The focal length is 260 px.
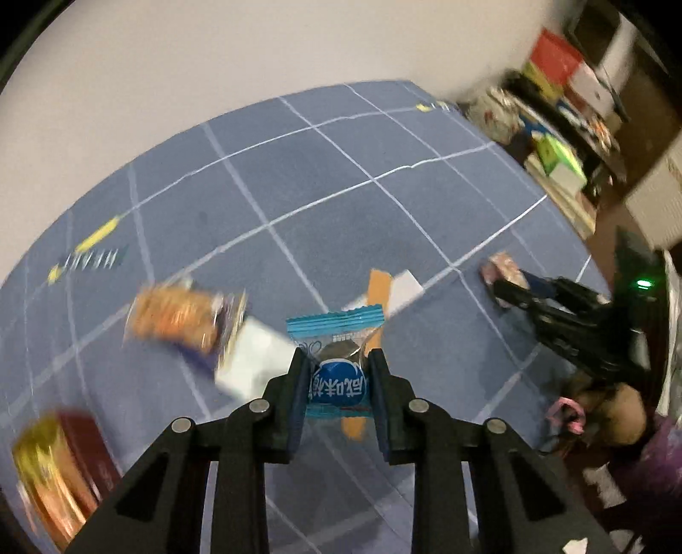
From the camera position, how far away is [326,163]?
0.887 ft

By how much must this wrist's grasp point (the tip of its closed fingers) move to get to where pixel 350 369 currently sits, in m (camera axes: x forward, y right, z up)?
(-0.026, 0.005, 0.002)

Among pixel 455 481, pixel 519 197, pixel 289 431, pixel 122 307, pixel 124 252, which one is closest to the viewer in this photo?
pixel 455 481

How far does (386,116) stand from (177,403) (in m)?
0.439

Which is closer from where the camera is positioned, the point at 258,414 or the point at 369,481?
the point at 258,414

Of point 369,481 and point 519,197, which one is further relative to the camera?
point 519,197

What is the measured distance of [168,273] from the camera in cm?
20.1

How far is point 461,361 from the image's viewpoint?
198 mm

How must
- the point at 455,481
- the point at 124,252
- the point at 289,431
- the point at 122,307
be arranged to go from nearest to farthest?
the point at 455,481
the point at 289,431
the point at 122,307
the point at 124,252

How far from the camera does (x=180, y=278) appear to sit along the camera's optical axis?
0.659 ft

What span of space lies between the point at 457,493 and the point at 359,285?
0.597 ft

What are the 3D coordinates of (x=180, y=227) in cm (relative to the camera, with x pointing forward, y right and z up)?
(22.1, -15.9, 6.2)

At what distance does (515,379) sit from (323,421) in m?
0.178

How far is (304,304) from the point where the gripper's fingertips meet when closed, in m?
0.082

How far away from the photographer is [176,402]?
16.1 cm

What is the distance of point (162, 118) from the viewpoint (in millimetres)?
244

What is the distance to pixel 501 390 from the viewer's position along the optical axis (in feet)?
0.623

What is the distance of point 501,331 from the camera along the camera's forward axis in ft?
0.698

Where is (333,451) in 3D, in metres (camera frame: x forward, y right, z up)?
(0.162, -0.005, -0.115)

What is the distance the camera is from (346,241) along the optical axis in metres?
0.231

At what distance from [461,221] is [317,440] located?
0.253 m

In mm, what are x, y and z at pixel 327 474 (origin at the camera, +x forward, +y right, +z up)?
(155, -9, -132)

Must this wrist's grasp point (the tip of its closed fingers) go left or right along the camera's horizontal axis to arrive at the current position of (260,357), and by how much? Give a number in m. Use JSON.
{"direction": "left", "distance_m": 0.054}

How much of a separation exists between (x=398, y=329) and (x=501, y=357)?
0.106 metres

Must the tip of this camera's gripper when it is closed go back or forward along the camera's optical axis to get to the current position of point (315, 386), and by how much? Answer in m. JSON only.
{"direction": "back", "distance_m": 0.025}
